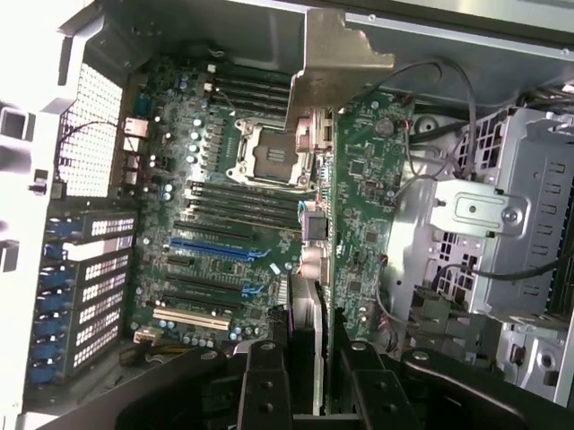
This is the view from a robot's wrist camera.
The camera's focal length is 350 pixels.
- Which sits in front relative to the camera, the drive cage seen at (512, 232) or the motherboard seen at (224, 180)? Answer in a sentence.
- The drive cage is the nearer one.
- how far away is the gpu seen at (368, 197) from the camera in this shot
Tell me briefly.
- Roughly 15.6 inches.
- Nearer to camera: the spot at (41, 134), or the bare processor socket seen at (269, 152)? Answer in a sentence.
- The spot at (41, 134) is closer.
